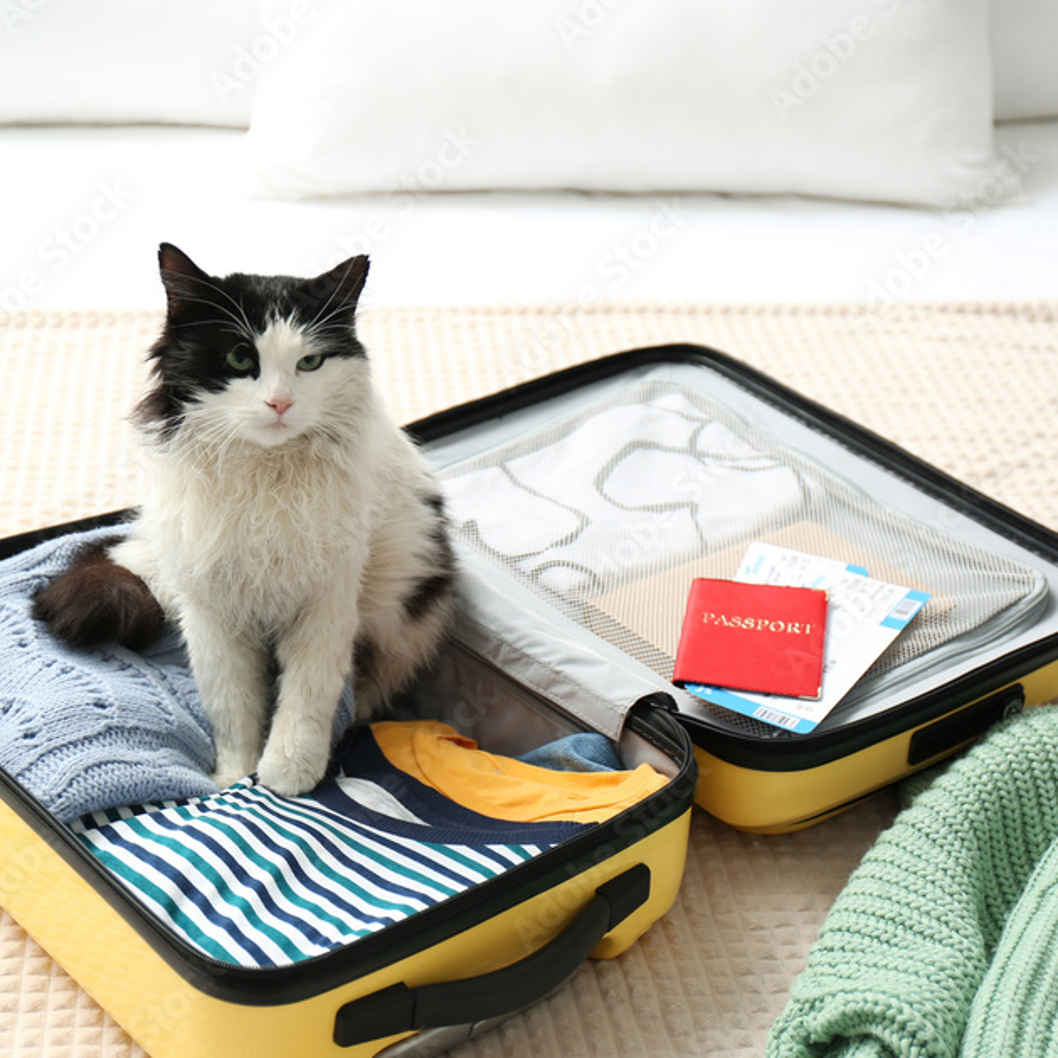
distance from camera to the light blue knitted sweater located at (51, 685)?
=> From the lens, the light blue knitted sweater located at (51, 685) is about 1.29m away.
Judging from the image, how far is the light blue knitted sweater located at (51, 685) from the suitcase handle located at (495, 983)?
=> In the real scene, the light blue knitted sweater located at (51, 685) and the suitcase handle located at (495, 983) are separated by 0.35m, point to point.
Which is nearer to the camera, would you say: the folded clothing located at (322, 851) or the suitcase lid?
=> Depth-wise, of the folded clothing located at (322, 851) and the suitcase lid, the nearer is the folded clothing.
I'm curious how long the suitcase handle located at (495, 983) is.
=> The length of the suitcase handle located at (495, 983) is about 0.19m.
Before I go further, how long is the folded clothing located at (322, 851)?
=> The object referred to as the folded clothing located at (322, 851) is roughly 0.32m long.
